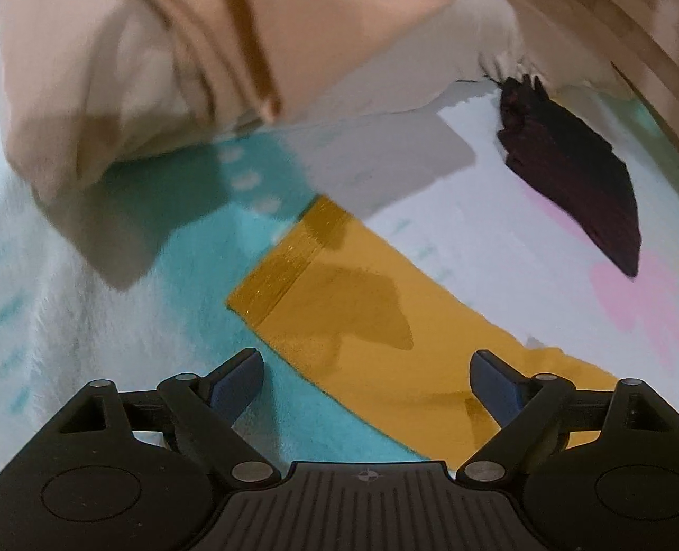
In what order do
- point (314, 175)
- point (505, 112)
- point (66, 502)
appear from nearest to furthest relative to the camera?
point (66, 502), point (314, 175), point (505, 112)

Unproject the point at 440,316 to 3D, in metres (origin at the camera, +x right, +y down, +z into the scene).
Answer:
(0.052, 0.021, 0.199)

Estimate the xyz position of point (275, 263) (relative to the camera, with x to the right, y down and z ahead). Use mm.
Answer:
(-29, -5, 179)

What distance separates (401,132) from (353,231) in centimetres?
10.5

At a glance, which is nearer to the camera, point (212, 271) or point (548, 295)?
point (212, 271)

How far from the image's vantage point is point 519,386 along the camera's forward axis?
0.101 meters

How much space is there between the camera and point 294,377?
158 mm

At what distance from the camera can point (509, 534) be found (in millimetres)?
45

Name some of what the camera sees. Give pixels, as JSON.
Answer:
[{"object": "beige pillows", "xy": [171, 35]}]

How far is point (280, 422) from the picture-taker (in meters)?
0.147

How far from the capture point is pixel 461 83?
0.340m

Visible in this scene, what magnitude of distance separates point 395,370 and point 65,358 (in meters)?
0.143

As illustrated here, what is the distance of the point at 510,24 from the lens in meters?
0.302

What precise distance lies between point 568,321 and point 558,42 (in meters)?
0.428

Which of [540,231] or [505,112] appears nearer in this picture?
[540,231]

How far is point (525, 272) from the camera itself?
9.83 inches

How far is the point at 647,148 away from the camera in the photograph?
57.8 cm

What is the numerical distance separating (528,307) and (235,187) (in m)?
0.191
